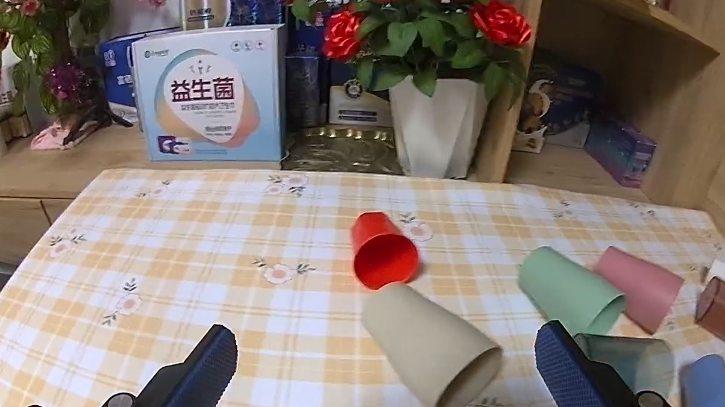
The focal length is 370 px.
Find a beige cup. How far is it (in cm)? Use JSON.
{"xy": [438, 352], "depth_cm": 24.0}
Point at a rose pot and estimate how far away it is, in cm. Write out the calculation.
Location: (438, 129)
Edge pixels: (394, 127), (480, 128)
Span in the image = sqrt((480 - 394)**2 + (128 - 127)**2) = 86 px
Real span ~ 13.4 cm
Depth = focal length * real span / span in the image = 370 * 13.4 / 86 = 57.7 cm
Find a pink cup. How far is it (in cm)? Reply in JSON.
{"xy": [649, 287], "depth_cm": 31.7}
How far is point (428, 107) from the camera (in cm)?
50.9
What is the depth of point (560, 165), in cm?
73.7
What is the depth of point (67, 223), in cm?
39.1
